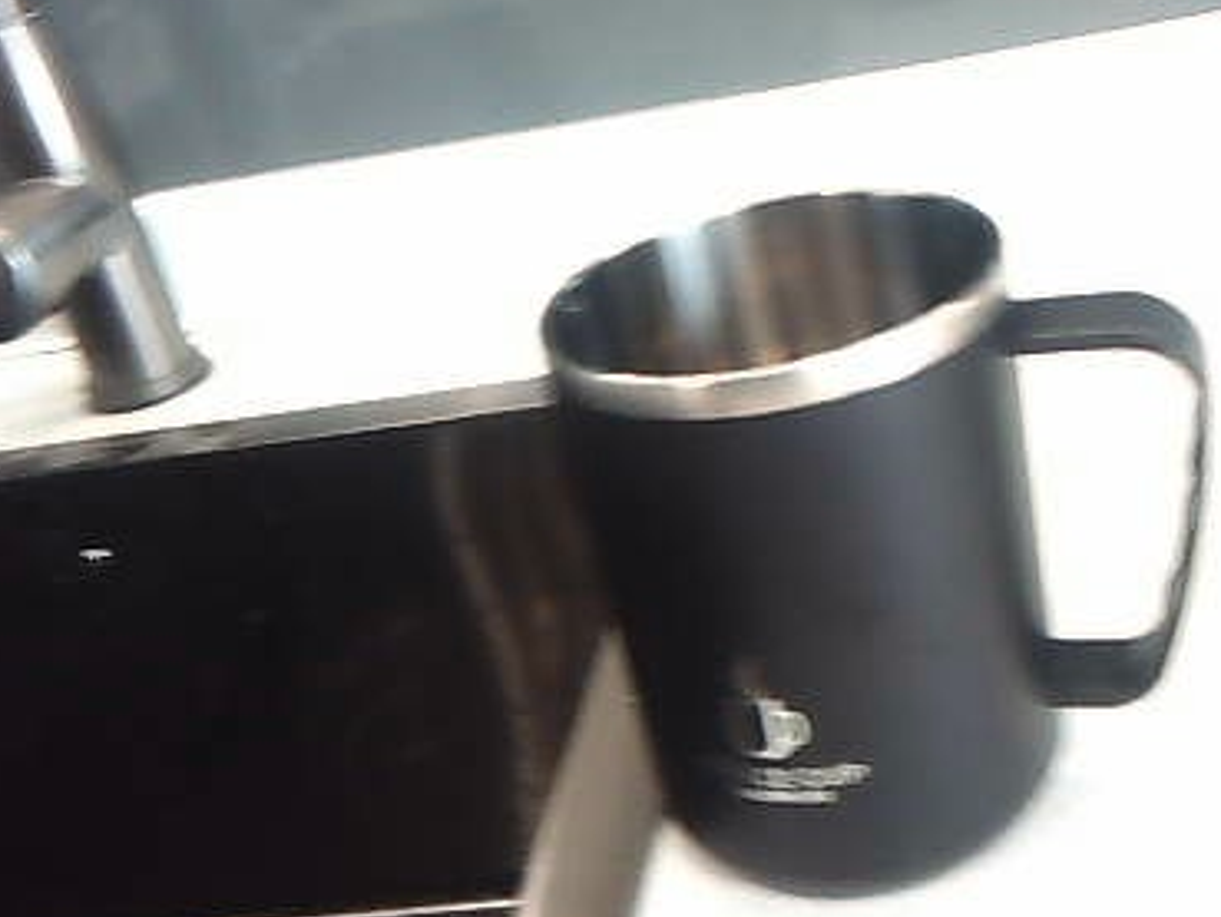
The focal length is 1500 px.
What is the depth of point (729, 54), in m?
0.59
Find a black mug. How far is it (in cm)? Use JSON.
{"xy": [785, 388], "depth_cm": 22.5}
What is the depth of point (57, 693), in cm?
53.8
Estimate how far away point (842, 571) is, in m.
0.24
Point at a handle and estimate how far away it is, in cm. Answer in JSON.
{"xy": [1116, 322], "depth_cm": 24.7}
